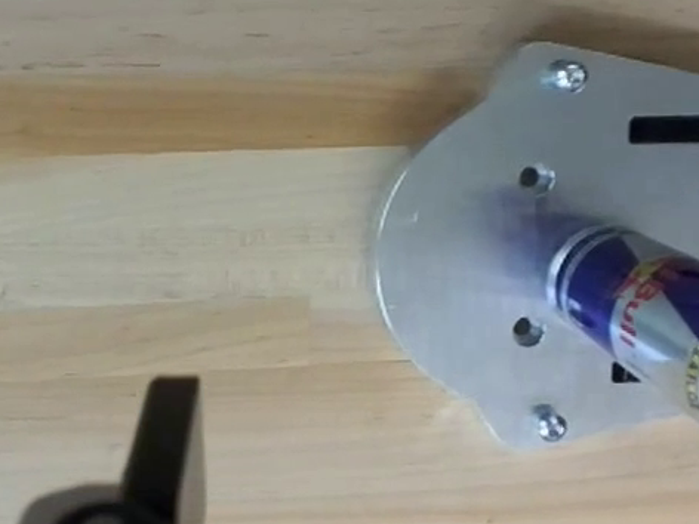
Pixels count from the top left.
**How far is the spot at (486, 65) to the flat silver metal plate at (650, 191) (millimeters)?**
roughly 93 mm

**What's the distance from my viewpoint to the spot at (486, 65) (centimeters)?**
roughly 48.0 cm

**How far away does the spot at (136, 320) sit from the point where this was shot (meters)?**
roughly 0.476 m

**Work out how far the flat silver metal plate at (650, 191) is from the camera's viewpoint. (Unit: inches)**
roughly 19.4 in

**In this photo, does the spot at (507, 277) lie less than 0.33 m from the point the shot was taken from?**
no

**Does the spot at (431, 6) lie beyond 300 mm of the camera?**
yes

